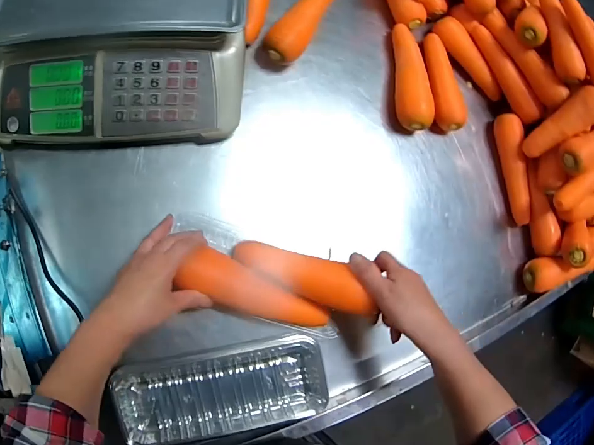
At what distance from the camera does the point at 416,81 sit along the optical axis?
0.522 m

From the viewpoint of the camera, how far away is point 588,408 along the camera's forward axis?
1.312 meters

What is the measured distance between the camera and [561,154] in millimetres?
485

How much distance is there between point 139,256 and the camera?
1.211ft

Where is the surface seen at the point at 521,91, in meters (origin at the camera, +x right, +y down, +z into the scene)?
(0.370, -0.221, 0.538)

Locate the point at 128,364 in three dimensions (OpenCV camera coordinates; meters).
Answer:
(-0.196, 0.164, 0.400)

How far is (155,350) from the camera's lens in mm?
422

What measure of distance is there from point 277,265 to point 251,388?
0.145m

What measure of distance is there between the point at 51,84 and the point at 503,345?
1.688m

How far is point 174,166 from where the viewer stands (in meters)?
0.469

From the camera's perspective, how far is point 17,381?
10.49 inches

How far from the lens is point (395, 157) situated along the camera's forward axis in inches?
21.42

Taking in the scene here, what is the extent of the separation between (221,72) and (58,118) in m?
0.206

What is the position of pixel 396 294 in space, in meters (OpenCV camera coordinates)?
(0.101, 0.072, 0.382)

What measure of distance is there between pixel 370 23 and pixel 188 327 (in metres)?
0.524

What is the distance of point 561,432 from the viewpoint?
51.77 inches
